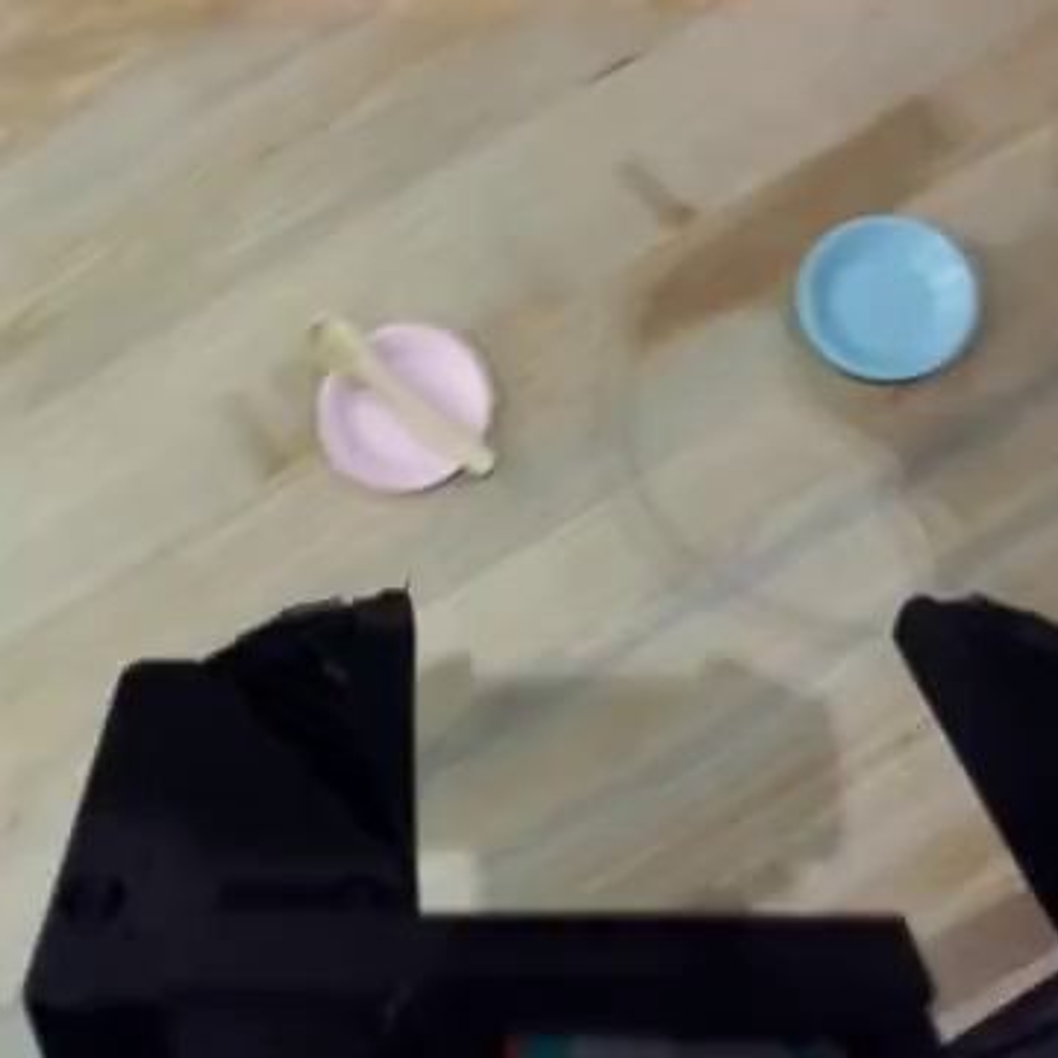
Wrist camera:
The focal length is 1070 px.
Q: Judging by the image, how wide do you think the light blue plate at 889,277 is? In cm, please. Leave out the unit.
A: 8.1
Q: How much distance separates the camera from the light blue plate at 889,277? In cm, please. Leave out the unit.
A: 49.8
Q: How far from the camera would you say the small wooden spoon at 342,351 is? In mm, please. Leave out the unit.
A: 508
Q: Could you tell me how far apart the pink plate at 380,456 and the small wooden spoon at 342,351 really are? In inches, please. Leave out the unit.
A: 2.2
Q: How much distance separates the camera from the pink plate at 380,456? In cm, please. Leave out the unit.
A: 49.7
